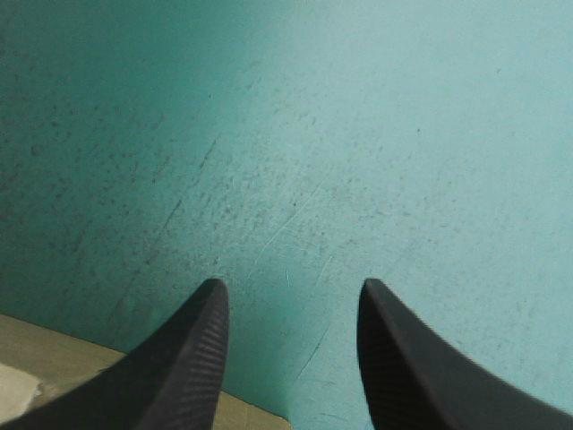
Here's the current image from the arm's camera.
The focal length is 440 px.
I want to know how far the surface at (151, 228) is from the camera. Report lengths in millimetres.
It's about 334 mm away.
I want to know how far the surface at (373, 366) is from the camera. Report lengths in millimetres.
It's about 102 mm away.
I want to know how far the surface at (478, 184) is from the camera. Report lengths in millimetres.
It's about 348 mm away.
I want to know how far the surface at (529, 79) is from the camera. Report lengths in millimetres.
It's about 366 mm away.
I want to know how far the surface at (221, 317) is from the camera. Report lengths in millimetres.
It's about 110 mm away.
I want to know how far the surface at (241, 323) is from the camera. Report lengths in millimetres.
It's about 323 mm away.
